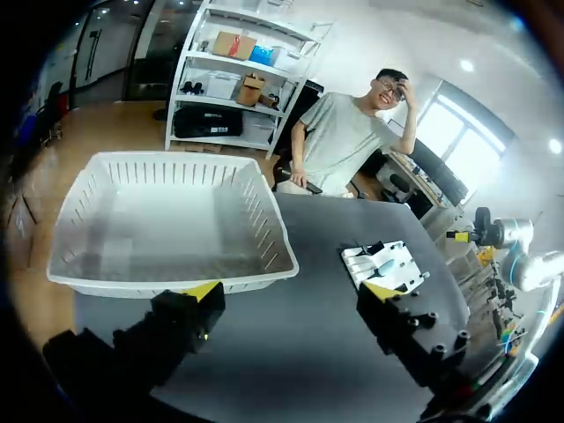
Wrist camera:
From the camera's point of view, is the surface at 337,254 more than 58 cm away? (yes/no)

No.

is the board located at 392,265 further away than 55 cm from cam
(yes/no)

No.

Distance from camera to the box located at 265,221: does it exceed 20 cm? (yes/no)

Yes.

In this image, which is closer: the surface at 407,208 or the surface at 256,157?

The surface at 407,208.

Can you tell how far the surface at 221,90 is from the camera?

Approximately 126.7 cm.

